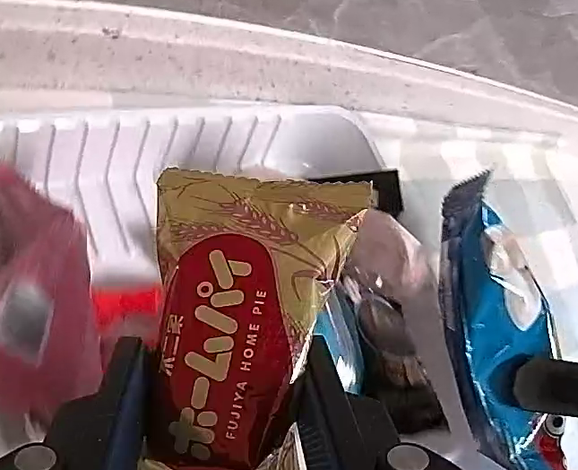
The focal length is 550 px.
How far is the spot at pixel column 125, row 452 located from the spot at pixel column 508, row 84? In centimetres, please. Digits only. 42.2
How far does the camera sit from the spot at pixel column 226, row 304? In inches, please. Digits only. 4.2
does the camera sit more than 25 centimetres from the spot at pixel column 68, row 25 no
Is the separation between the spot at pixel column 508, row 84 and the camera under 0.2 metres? no
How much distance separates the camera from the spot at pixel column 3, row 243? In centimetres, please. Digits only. 16.8
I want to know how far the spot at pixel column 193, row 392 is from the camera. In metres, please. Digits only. 0.105
